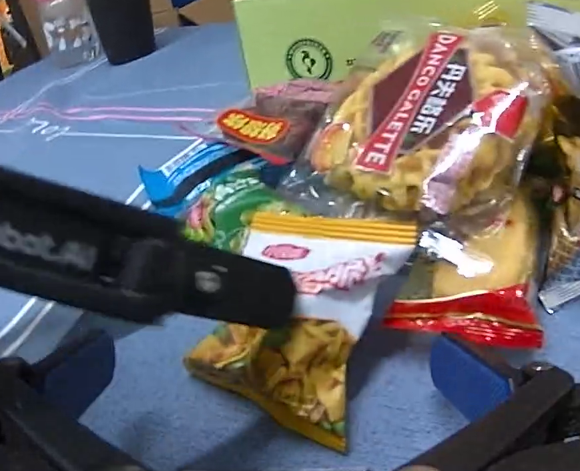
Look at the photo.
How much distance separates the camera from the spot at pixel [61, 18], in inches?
around 23.0 in
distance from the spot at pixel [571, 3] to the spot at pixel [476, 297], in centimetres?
around 20.6 cm
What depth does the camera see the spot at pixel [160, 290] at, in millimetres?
around 100 mm
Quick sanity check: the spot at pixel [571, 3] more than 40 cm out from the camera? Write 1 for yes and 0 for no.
0
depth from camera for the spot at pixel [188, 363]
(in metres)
around 0.180 m
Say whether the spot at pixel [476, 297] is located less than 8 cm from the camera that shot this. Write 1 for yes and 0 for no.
0
